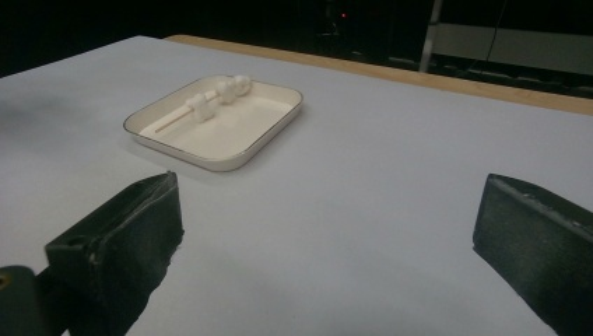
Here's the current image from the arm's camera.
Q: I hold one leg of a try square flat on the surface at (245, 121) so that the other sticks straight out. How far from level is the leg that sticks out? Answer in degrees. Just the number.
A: 89
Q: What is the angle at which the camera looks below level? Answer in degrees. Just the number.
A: 39
